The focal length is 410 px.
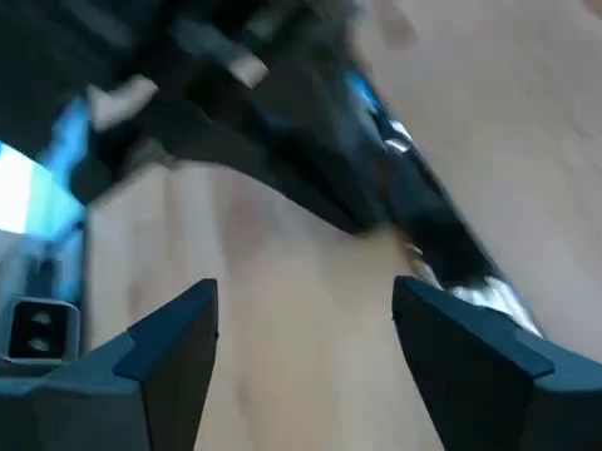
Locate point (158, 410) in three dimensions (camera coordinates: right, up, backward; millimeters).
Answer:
(-22, -28, -60)

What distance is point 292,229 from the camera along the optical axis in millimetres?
185

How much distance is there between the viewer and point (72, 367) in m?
0.057

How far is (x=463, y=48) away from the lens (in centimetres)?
15.9

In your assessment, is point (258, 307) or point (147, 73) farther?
point (258, 307)

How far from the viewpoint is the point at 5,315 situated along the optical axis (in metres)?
0.247

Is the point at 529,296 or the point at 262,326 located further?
the point at 262,326

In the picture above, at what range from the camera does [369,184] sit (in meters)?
0.156

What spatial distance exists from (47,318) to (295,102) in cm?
23.6

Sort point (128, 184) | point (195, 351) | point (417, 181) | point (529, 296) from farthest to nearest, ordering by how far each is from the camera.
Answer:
point (128, 184)
point (417, 181)
point (529, 296)
point (195, 351)

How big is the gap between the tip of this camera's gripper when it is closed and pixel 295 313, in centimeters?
6.5

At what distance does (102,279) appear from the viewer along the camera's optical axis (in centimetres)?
28.3

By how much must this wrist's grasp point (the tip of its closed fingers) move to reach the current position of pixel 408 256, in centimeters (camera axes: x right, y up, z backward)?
(3.5, 0.8, -3.9)

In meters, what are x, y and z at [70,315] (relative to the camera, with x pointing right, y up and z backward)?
(-0.161, -0.063, -0.271)

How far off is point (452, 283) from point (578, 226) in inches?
1.52

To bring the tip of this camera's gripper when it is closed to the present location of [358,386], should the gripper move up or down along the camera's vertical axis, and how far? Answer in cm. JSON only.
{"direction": "down", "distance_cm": 3.9}

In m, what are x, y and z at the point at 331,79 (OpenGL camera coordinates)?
(0.009, 0.046, -0.130)

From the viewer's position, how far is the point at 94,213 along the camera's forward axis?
1.057 ft

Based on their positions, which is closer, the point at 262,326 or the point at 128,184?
the point at 262,326

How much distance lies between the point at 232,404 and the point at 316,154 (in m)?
0.115

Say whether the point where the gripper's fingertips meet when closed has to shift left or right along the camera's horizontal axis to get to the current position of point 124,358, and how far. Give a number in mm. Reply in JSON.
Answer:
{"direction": "left", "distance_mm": 30}

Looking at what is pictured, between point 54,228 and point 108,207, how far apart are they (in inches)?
3.61

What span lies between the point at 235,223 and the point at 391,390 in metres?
0.113

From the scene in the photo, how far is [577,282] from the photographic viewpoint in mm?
117

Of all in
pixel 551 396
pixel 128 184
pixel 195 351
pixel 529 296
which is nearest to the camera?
pixel 551 396

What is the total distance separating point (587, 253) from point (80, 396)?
5.05 inches

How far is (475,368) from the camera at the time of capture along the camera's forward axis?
7.3cm
